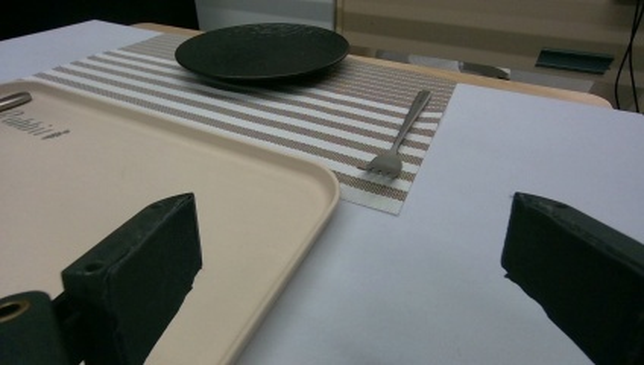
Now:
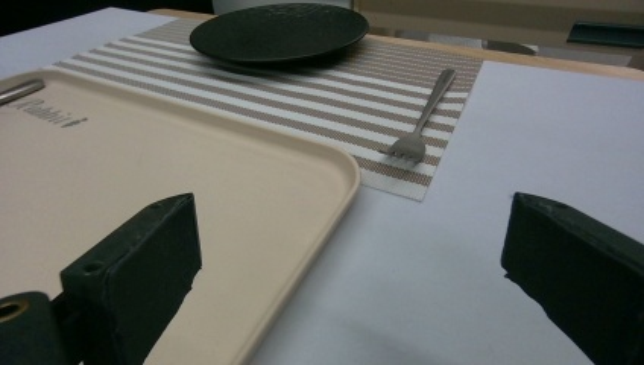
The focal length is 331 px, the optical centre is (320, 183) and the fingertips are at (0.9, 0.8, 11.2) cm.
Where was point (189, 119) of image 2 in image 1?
[173, 133]
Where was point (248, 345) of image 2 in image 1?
[230, 353]
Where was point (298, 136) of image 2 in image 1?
[279, 151]
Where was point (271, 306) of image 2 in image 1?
[253, 314]
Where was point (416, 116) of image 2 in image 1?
[394, 134]
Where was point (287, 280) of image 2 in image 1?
[269, 289]
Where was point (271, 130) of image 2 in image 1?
[252, 144]
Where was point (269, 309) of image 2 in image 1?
[251, 317]
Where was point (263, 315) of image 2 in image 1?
[245, 323]
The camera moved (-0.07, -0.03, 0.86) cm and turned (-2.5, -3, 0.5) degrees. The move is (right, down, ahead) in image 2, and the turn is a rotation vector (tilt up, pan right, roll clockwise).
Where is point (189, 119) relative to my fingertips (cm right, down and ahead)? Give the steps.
In image 1: (173, 133)
Lens distortion: small
Corrected for the turn = (173, 133) rotated by (2.5, 3, -0.5) degrees = (192, 121)
Parallax in x = 192 - 189 = 3 px, too small to triangulate
Depth by eye: about 26.9 cm
Right of the camera: about -10.8 cm
Down from the camera: about -5.2 cm
From the fingertips = (right, down, depth) - fingertips = (-10.8, -5.2, 26.9) - (0.9, 0.8, 11.2) = (-11.7, -6.0, 15.7) cm
Would the fingertips close on that exact spot? no
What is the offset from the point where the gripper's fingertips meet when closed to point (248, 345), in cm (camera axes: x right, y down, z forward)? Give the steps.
In image 1: (230, 353)
Lens distortion: small
Corrected for the turn = (230, 353) rotated by (2.5, 3, -0.5) degrees = (251, 334)
Parallax in y = 334 - 345 = -11 px
Pixels from centre = 334 - 183 = 151 px
Depth = (focal length * move down - pixels from centre * move ahead) / parallax = (331 * (-0.03) - 151 * 0.86) / (-11) = (-9.93 - 129.86) / (-11) = -139.79 / (-11) = 12.7 cm
Right of the camera = (x - centre x) * depth / focal length = (248 - 320) * 12.7 / 331 = -2.8 cm
Down from the camera = (y - centre y) * depth / focal length = (345 - 183) * 12.7 / 331 = 6.2 cm
From the fingertips = (right, down, depth) - fingertips = (-2.8, 6.2, 12.7) - (0.9, 0.8, 11.2) = (-3.7, 5.4, 1.5) cm
Would the fingertips close on that exact spot? no
